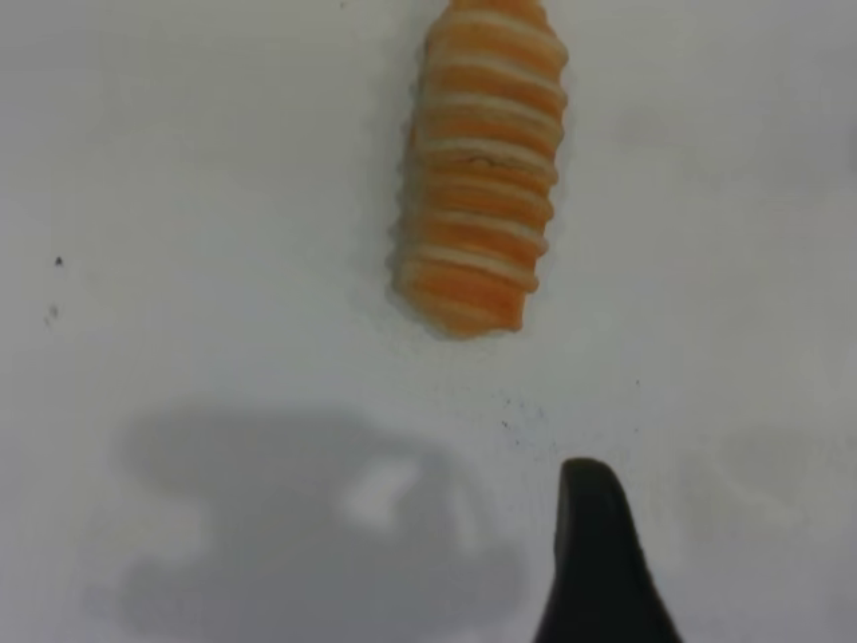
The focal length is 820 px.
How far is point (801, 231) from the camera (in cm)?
39.1
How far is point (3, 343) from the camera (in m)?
0.319
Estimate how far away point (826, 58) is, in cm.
40.9
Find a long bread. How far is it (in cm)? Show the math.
Location: (482, 168)
Endpoints: (406, 156), (557, 176)
Size in pixels = √((557 − 406)² + (176 − 156)²) = 152 px
Physical size ≈ 6.4 cm
Distance = focal length × physical size ÷ size in pixels = 820 × 6.4 ÷ 152 = 34.5 cm
